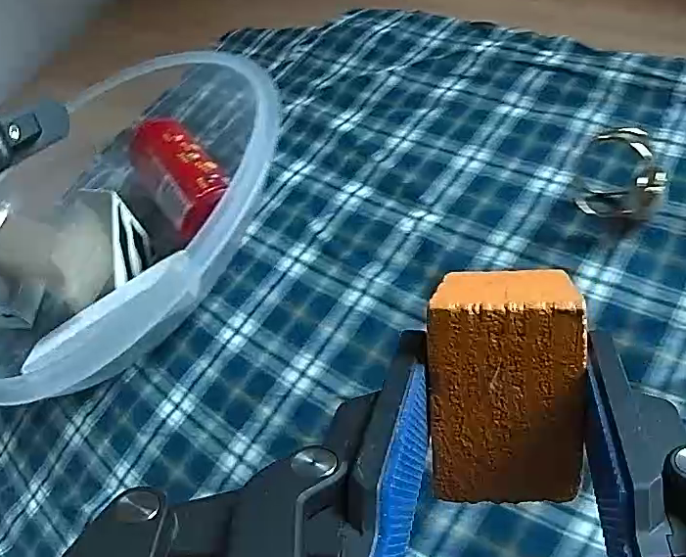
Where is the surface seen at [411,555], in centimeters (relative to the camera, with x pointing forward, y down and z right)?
(16.6, 8.3, 1.6)

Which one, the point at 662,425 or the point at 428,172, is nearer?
the point at 662,425

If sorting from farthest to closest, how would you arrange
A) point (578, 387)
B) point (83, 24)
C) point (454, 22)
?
1. point (83, 24)
2. point (454, 22)
3. point (578, 387)

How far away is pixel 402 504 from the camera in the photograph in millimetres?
87

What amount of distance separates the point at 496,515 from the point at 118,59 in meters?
0.46

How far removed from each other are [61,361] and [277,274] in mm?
98

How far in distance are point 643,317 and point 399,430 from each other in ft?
0.42

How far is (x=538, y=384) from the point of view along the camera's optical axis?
102 mm

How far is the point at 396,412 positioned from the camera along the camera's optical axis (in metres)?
0.09

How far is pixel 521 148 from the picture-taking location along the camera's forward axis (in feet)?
0.81

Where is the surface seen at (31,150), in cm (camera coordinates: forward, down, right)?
(20.9, -4.3, -12.5)

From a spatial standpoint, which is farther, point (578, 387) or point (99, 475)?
point (99, 475)

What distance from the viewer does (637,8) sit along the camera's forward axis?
0.928ft

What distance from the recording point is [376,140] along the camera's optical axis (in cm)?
28.2

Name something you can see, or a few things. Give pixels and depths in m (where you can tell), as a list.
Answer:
- bowl [254,130]
- orange block [509,385]: 0.104 m
- metal key ring [618,171]

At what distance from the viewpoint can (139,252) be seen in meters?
0.27

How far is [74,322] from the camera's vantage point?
24.6 centimetres

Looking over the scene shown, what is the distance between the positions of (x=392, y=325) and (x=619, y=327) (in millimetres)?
80
